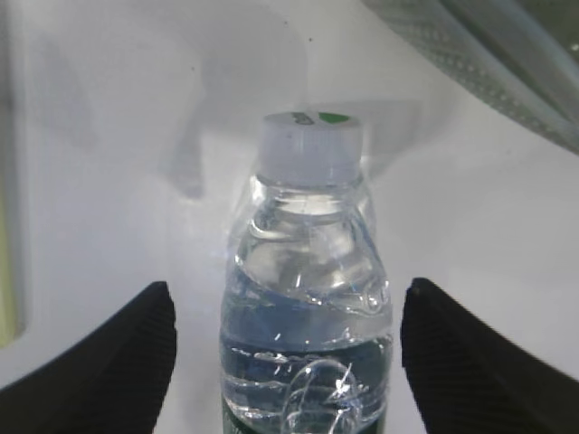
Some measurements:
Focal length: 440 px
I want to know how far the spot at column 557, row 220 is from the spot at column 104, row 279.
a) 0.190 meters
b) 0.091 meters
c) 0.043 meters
a

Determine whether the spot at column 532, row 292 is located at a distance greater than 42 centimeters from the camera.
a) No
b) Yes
a

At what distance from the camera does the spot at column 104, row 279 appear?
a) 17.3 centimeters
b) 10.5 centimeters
a

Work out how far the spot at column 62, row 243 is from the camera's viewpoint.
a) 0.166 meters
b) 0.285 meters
a

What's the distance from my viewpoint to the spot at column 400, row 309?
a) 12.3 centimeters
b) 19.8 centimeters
b

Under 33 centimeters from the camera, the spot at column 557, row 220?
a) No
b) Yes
b

